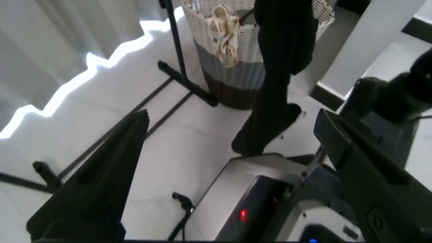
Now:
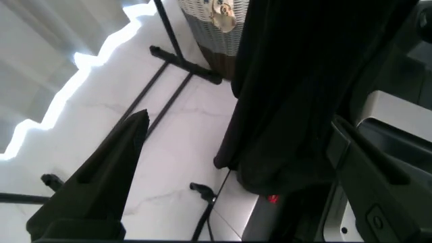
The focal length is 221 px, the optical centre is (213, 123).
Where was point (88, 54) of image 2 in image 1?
[99, 56]
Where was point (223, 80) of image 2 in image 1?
[219, 104]
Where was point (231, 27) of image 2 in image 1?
[232, 64]
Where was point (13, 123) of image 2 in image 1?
[14, 105]
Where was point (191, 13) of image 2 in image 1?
[201, 44]
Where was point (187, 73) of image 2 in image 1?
[187, 91]
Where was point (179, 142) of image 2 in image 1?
[168, 153]
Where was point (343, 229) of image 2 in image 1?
out of view
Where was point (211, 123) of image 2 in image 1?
[201, 141]
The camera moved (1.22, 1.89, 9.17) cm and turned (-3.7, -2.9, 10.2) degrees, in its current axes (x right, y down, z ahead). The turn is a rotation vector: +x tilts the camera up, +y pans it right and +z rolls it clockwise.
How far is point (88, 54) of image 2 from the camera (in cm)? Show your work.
Match in image 1: (99, 56)
Lens distortion: small
With the camera's turn undone = (99, 56) rotated by (3.7, 2.9, -10.2) degrees = (100, 62)
Shift in x = 100 - 88 = 12 px
Pixels from centre = 100 - 213 = -113 px
Depth = (focal length * move right - pixels from centre * move ahead) / shift = (221 * 1.22 - (-113) * 9.17) / 12 = (269.62 - (-1036.21)) / 12 = 1305.83 / 12 = 108.8 cm
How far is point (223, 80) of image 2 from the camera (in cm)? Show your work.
Match in image 1: (219, 104)
Lens distortion: small
With the camera's turn undone = (219, 104) rotated by (3.7, 2.9, -10.2) degrees = (225, 88)
Shift in y = 88 - 80 = 8 px, too small to triangulate
Depth by eye: about 98.7 cm
